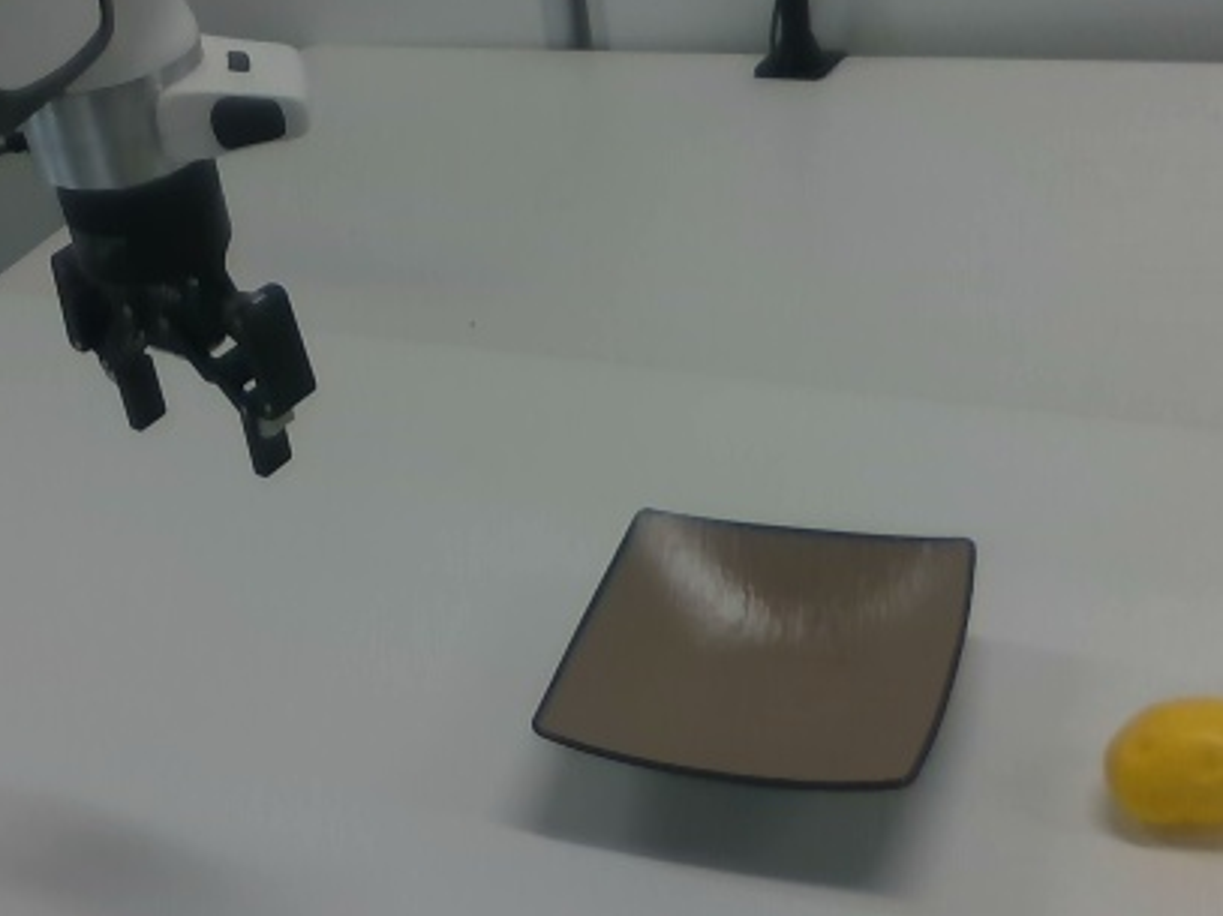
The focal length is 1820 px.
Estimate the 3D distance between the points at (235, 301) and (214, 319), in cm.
1.8
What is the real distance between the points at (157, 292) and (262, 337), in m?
0.064
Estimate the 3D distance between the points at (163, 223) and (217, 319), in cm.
5.7
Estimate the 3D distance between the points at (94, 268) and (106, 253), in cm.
1.4
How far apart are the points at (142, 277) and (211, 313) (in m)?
0.038
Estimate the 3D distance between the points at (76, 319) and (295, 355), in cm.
13.8
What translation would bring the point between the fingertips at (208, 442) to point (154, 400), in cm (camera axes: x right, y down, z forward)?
-3.1, -2.2, 2.3
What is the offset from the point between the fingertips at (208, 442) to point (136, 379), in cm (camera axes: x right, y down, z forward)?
-3.9, -3.3, 0.9
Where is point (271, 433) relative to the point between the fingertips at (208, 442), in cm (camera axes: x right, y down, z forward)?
3.7, -0.5, -5.1
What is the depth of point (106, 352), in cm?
93.2
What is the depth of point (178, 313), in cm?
87.2
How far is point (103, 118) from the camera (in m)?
0.789
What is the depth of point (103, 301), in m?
0.939
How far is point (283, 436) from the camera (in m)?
0.896
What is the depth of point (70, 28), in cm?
72.6
